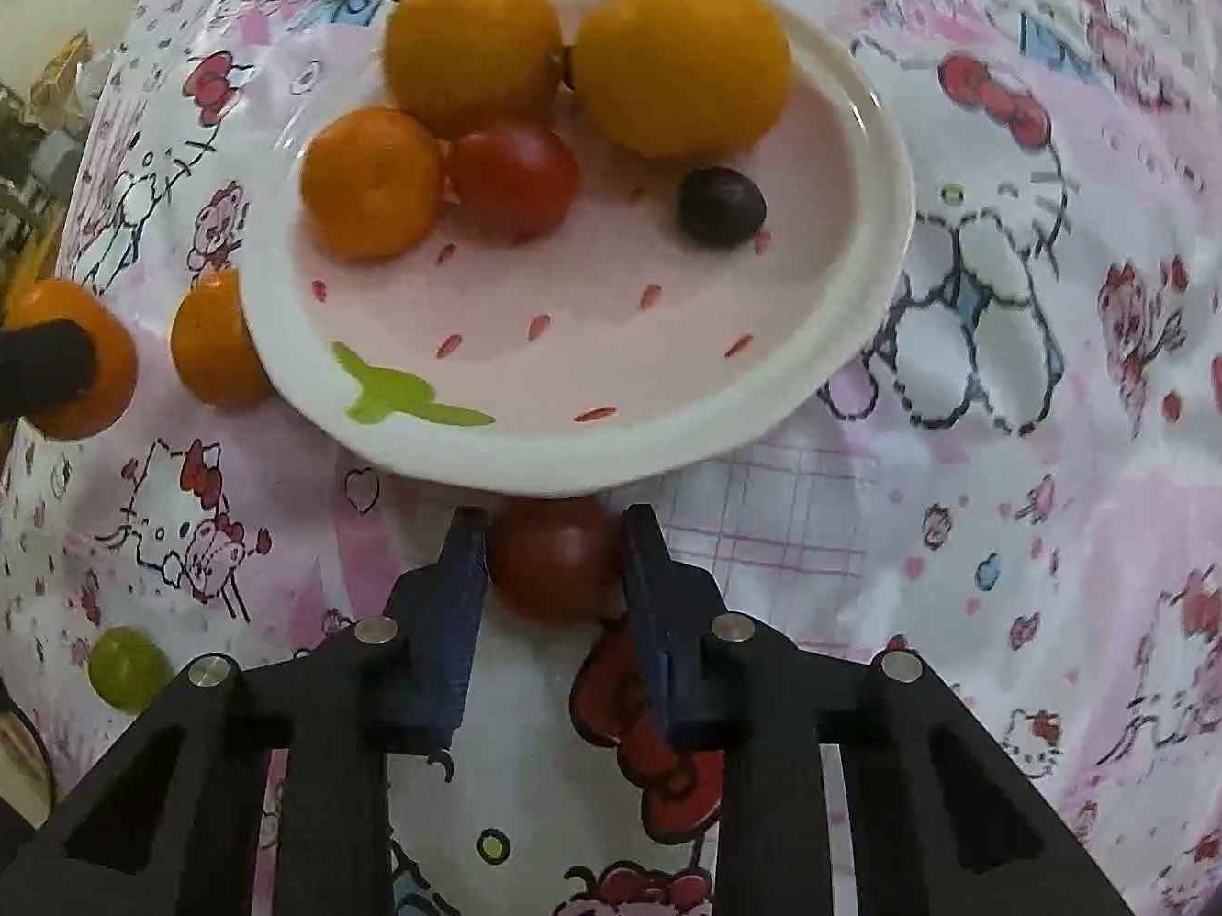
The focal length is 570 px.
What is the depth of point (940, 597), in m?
0.10
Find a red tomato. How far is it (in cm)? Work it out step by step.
Position in the image: (512, 173)
Edge pixels: (464, 205), (570, 152)
Size in the image = √((570 − 464)² + (205 − 152)²) = 119 px
Actual size ≈ 3.3 cm
Depth = focal length × actual size ÷ size in the image = 570 × 3.3 ÷ 119 = 15.8 cm
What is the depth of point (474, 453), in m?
0.12
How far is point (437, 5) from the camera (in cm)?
13.7
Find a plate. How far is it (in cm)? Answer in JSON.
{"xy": [610, 351], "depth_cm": 14.5}
